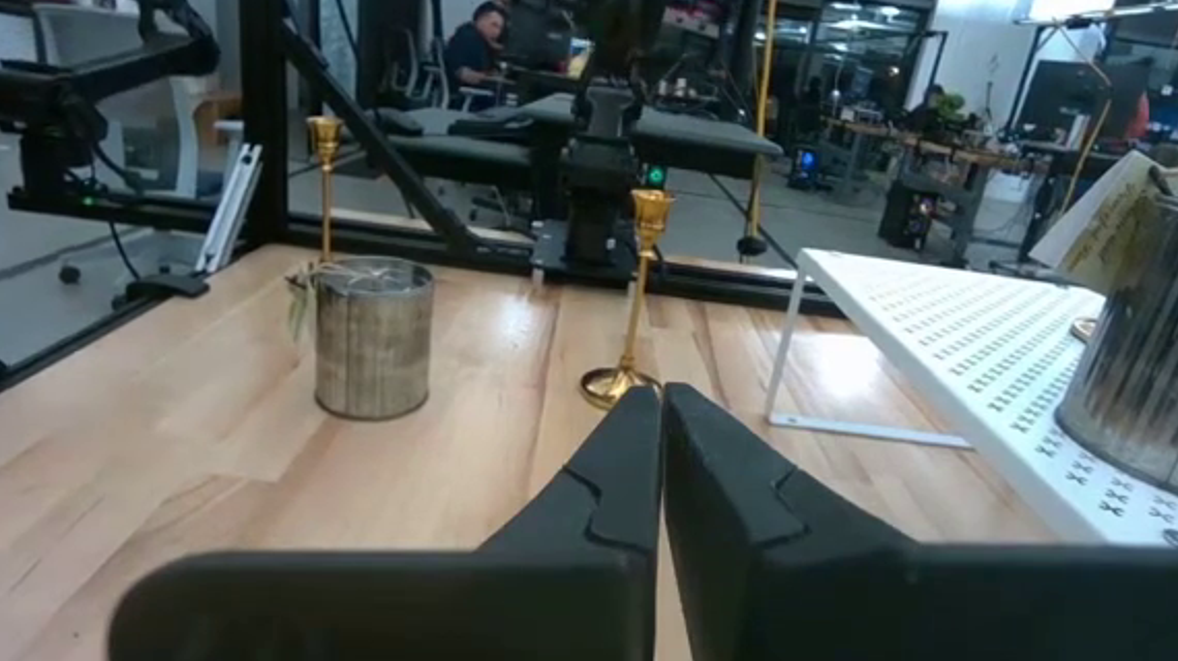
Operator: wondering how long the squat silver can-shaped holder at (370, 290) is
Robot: 10.9 cm
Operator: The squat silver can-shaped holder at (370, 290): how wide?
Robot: 7.0 cm
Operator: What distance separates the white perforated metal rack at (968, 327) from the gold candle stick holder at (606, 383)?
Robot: 26.1 cm
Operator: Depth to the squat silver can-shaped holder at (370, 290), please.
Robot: 42.4 cm
